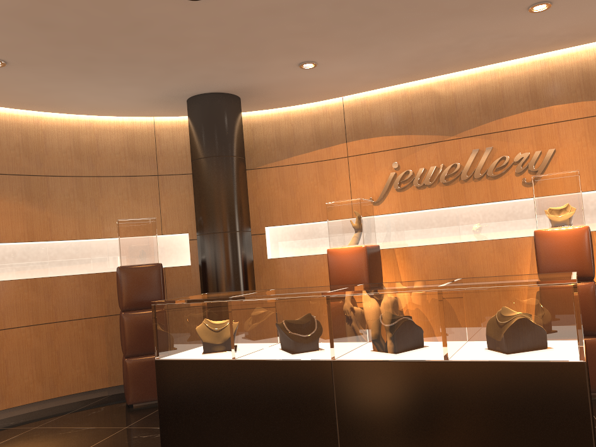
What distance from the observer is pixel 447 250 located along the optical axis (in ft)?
20.4

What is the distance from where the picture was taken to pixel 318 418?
3.08 meters

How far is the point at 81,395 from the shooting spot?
6.45 m

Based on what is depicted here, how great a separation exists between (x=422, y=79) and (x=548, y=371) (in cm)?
448

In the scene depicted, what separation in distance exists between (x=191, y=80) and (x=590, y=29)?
3.84 m

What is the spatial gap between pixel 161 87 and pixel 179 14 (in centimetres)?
173

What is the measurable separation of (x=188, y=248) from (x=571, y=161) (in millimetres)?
4473

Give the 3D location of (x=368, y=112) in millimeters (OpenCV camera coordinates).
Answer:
(843, -1323, 6677)

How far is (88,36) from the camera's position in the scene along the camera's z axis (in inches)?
176

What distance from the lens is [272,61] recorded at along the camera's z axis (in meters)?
5.35

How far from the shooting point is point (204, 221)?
6.13 meters

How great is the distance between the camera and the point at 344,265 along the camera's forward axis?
5.90m

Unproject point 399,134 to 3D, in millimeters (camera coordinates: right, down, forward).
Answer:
(1182, -1034, 6504)

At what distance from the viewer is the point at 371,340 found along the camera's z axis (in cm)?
296

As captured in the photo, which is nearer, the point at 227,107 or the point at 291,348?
the point at 291,348

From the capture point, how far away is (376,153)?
21.7 ft

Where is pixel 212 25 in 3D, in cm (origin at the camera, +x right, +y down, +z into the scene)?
(-67, -156, 445)

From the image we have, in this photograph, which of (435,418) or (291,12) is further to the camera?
(291,12)

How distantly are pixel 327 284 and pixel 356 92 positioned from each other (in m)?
2.33

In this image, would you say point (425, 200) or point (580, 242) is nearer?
point (580, 242)

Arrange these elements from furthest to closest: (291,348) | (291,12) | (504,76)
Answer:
(504,76) → (291,12) → (291,348)

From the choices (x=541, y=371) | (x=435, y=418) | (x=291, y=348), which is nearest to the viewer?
(x=541, y=371)

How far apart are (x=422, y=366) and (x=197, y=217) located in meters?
3.89
